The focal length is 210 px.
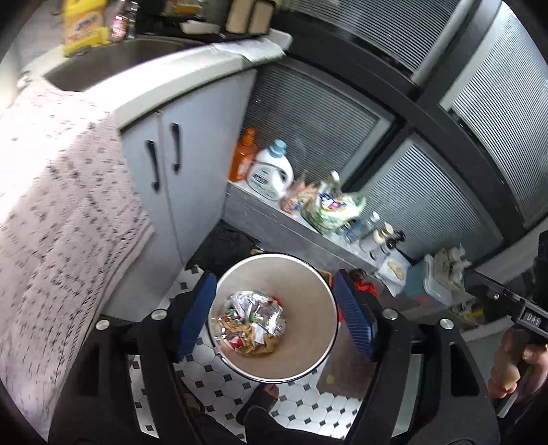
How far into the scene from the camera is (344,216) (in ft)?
2.50

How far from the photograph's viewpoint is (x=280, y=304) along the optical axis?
22.00 inches

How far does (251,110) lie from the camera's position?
0.71 m

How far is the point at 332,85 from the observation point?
53.5 cm

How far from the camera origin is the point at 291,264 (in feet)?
1.33

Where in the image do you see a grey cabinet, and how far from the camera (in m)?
(185, 178), 0.480 m

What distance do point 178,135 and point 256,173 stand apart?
1.562 feet

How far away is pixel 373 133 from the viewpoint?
23.49 inches

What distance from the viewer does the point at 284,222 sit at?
0.92 metres

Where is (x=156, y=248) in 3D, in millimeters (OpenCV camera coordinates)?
(-325, 79, 515)

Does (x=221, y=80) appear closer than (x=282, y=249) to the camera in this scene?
Yes

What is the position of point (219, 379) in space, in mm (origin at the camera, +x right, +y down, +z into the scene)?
(-251, 738, 740)

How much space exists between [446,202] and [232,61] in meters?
0.85

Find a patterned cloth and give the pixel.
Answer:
[58,212]

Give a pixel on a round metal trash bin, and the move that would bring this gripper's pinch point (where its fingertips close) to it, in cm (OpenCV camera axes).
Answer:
(315, 277), offset (8.3, 7.8, 26.7)

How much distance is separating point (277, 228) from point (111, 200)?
2.550 feet

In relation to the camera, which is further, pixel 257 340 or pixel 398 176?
pixel 398 176

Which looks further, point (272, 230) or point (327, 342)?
point (272, 230)

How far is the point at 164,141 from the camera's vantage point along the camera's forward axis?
0.32 m

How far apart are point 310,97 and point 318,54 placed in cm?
15.7
